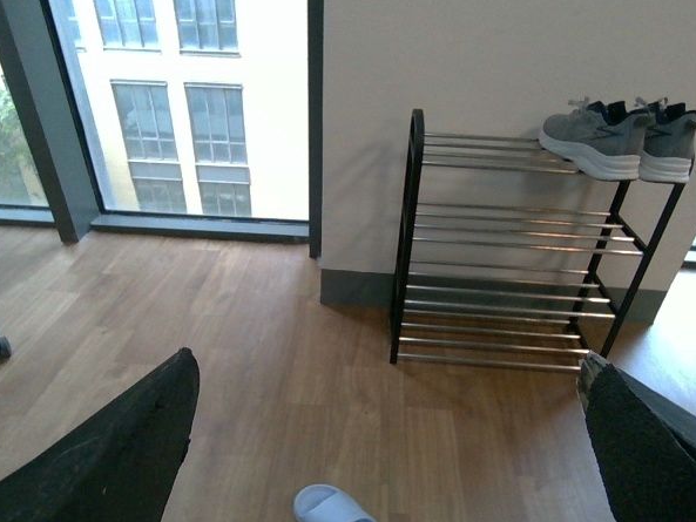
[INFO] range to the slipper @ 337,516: 699 mm
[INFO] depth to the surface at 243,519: 706 mm
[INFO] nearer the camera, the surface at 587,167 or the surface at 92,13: The surface at 587,167
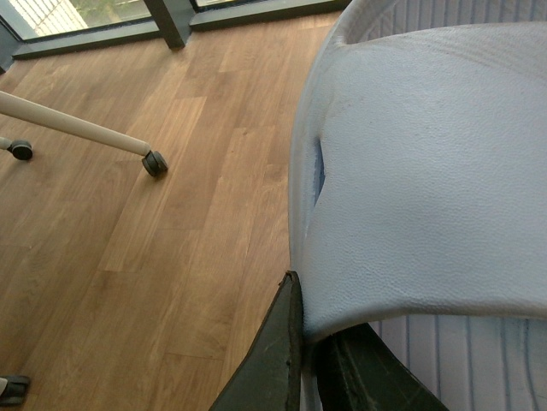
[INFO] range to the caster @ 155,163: 802 mm
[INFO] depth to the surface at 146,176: 842 mm
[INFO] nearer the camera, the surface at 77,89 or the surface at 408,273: The surface at 408,273
